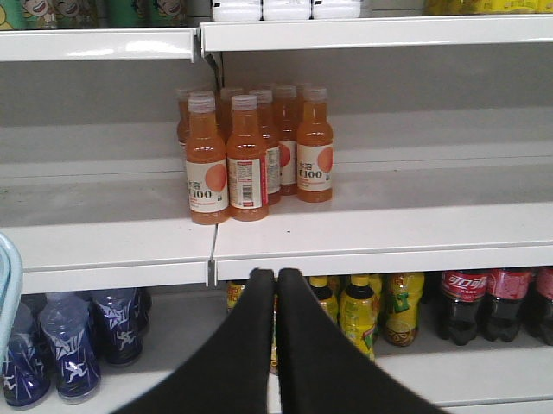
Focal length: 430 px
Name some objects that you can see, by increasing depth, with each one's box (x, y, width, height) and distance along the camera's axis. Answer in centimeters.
orange juice bottle: [187, 95, 43, 129]; 64.7 cm
orange juice bottle: [226, 95, 43, 126]; 65.1 cm
orange juice bottle: [218, 87, 26, 55]; 67.7 cm
dark blue bottle: [40, 292, 61, 112]; 68.3 cm
orange juice bottle: [250, 90, 31, 115]; 69.4 cm
dark blue bottle: [3, 303, 47, 104]; 70.7 cm
yellow bottle: [340, 275, 36, 86]; 70.8 cm
orange juice bottle: [297, 87, 37, 116]; 72.0 cm
orange juice bottle: [273, 85, 25, 110]; 74.3 cm
yellow bottle: [385, 272, 39, 75]; 78.6 cm
dark soda bottle: [438, 270, 50, 76]; 78.9 cm
dark soda bottle: [480, 267, 51, 75]; 81.6 cm
dark soda bottle: [525, 267, 28, 79]; 82.6 cm

